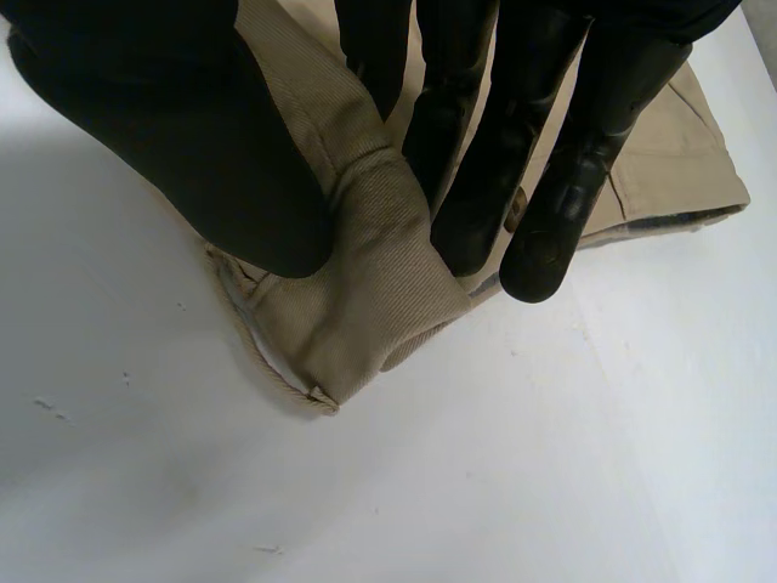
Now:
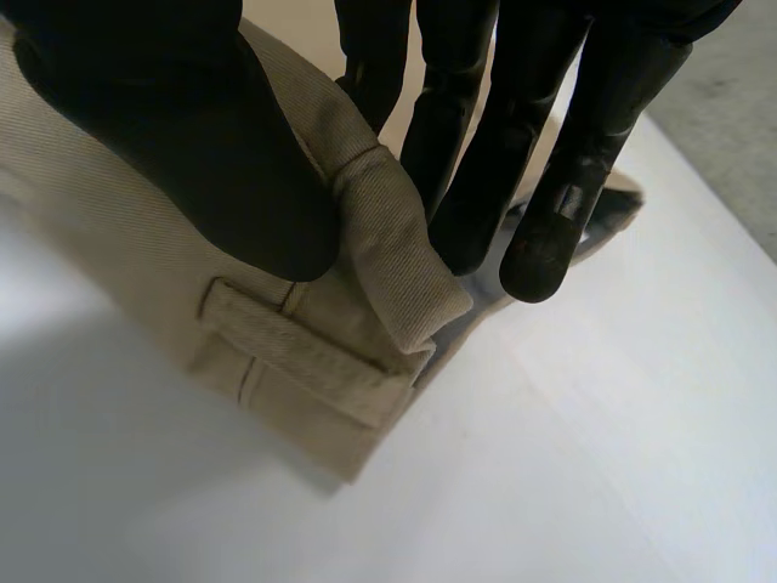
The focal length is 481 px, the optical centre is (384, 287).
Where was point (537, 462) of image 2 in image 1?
[570, 399]
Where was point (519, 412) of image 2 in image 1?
[567, 349]
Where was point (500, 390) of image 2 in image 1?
[556, 324]
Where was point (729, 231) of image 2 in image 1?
out of view
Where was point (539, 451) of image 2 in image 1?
[576, 390]
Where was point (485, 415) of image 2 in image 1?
[535, 342]
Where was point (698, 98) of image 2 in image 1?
out of view
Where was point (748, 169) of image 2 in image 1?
out of view
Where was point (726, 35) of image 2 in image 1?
out of view
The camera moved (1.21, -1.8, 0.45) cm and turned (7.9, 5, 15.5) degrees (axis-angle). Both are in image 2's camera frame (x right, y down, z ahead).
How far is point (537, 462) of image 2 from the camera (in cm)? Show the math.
Same point in image 1: (570, 399)
Lens distortion: small
Without the rotation = (570, 399) rotated by (-7.9, -5, -15.5) degrees = (561, 417)
Parallax in y = 417 - 462 = -45 px
Pixels from centre = 417 - 287 = 130 px
Depth = (focal length * move down - pixels from centre * move ahead) / parallax = (481 * (-1.8) - 130 * 0.45) / (-45) = (-865.8 - 58.5) / (-45) = -924.3 / (-45) = 20.5 cm
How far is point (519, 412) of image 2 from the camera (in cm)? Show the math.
Same point in image 1: (567, 349)
Lens distortion: small
Without the rotation = (567, 349) rotated by (-7.9, -5, -15.5) degrees = (542, 369)
Parallax in y = 369 - 412 = -43 px
Pixels from centre = 369 - 287 = 82 px
Depth = (focal length * move down - pixels from centre * move ahead) / parallax = (481 * (-1.8) - 82 * 0.45) / (-43) = (-865.8 - 36.9) / (-43) = -902.7 / (-43) = 21.0 cm
